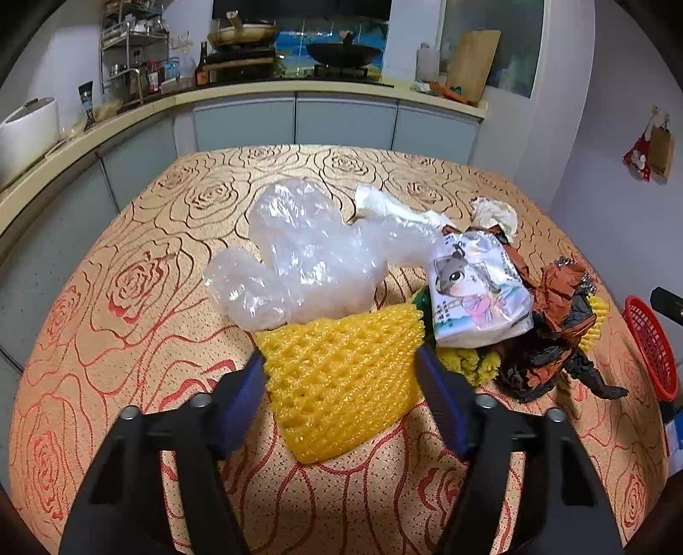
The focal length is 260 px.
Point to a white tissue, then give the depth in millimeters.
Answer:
[495,213], 216 millimeters

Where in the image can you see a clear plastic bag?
[307, 256]

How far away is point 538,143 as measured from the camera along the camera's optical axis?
0.640m

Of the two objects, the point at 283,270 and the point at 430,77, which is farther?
the point at 430,77

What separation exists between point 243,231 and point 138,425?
0.648 feet

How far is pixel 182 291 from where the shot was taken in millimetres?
171

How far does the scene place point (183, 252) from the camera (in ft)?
0.657

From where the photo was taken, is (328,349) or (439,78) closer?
(328,349)

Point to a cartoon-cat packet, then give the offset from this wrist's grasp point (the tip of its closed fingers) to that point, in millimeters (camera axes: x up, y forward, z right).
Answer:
(478, 294), offset (29, -14, 67)

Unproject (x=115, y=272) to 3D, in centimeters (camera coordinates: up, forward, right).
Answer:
(1.0, 17.5, -20.7)

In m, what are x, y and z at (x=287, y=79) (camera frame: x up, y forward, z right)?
(0.704, 0.693, -0.183)

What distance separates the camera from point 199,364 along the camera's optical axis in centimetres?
13.4

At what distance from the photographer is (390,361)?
111mm

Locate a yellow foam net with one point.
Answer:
(342,384)

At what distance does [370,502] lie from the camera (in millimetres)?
92

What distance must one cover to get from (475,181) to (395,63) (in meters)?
1.207

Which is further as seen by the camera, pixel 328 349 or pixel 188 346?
pixel 188 346

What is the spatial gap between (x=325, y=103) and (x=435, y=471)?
957 mm

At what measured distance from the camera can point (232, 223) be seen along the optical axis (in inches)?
9.18

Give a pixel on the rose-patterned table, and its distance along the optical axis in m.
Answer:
(128, 299), 0.159 m

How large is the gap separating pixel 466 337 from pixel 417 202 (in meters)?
0.218

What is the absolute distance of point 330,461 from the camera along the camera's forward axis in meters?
0.106
